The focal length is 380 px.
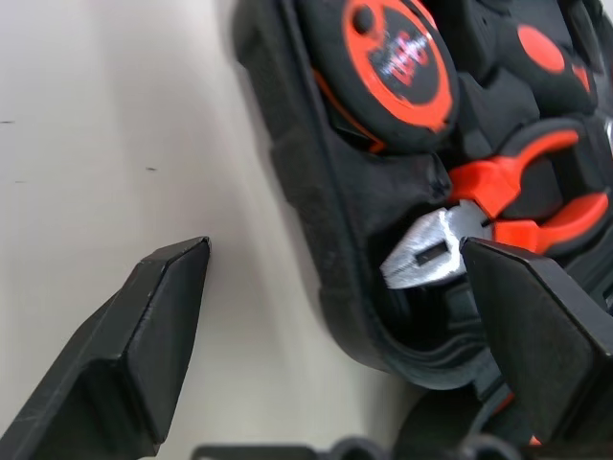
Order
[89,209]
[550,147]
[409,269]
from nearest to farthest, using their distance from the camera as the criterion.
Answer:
[89,209], [409,269], [550,147]

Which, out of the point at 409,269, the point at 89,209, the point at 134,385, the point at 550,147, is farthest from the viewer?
the point at 550,147

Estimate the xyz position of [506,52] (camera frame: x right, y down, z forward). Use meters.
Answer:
(0.080, -0.074, 0.151)

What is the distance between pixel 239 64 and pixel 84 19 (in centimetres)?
4.2

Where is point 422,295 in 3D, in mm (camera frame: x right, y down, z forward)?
(35, 19, 114)

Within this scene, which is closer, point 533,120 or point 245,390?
point 245,390

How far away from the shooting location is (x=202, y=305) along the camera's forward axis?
9.8 cm

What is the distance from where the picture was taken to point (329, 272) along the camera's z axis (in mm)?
103

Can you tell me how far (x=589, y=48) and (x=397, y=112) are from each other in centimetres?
17.1

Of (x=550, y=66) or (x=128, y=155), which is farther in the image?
(x=550, y=66)

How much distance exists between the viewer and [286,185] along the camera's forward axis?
10.8 centimetres

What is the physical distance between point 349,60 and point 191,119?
0.153ft

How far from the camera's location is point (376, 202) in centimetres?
10.7

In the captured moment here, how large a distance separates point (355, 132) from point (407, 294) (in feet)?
0.161

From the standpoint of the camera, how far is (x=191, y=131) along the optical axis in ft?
0.345

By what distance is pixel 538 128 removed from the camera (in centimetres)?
15.5

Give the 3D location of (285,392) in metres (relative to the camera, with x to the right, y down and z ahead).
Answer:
(-0.006, 0.044, 0.106)

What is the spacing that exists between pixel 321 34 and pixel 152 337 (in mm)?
84

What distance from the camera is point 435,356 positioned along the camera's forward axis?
10.4 centimetres

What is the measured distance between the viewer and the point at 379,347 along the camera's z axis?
0.096 metres

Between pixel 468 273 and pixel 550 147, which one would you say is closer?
pixel 468 273

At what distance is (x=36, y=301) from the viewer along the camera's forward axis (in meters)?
0.079

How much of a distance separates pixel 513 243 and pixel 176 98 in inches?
4.72
